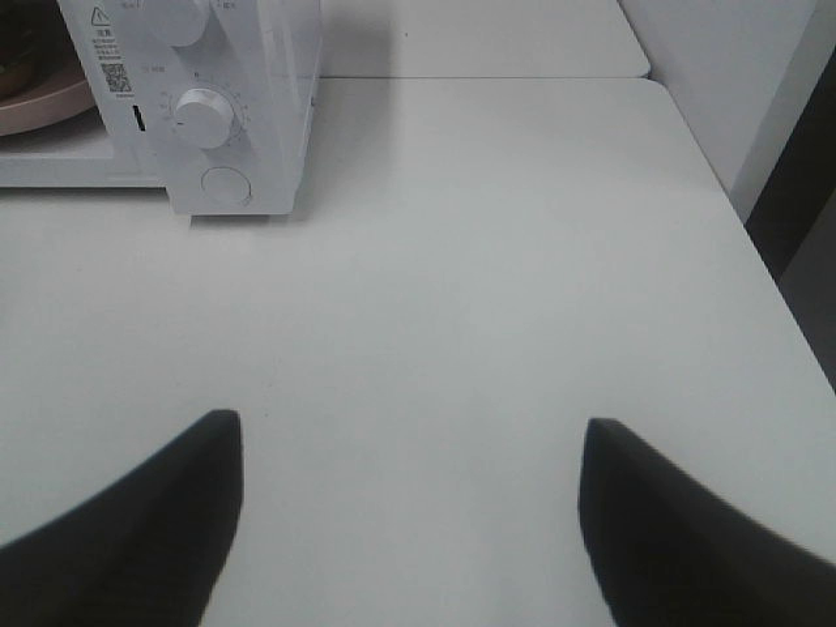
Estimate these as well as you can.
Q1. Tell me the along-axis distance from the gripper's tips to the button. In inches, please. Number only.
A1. 15.4

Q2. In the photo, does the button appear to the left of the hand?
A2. yes

